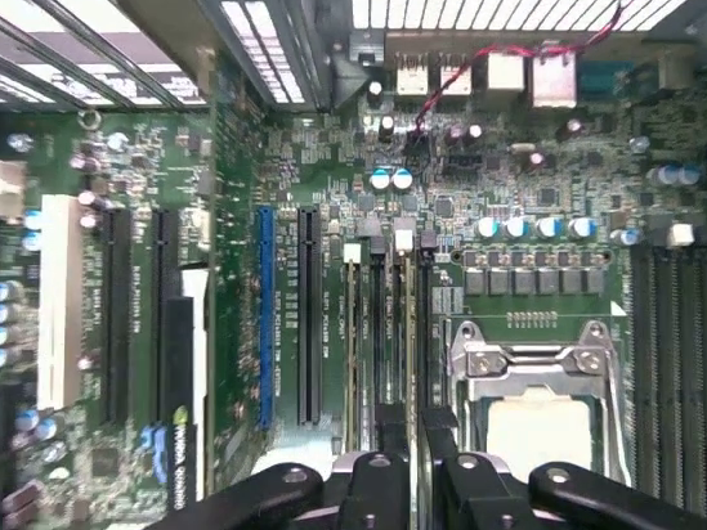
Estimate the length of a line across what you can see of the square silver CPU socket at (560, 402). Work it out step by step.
Actual size ≈ 7.3 cm
Opposite edges: (453, 402), (622, 402)
Size in the image = 622 − 453 = 169 px
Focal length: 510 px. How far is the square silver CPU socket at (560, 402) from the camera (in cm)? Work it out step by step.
Distance = focal length × actual size ÷ size in the image = 510 × 7.3 ÷ 169 = 22.0 cm
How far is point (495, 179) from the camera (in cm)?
22.4
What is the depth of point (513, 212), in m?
0.223
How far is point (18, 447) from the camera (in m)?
0.202
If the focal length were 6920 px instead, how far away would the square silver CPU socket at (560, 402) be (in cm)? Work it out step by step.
Distance = focal length × actual size ÷ size in the image = 6920 × 7.3 ÷ 169 = 298.9 cm
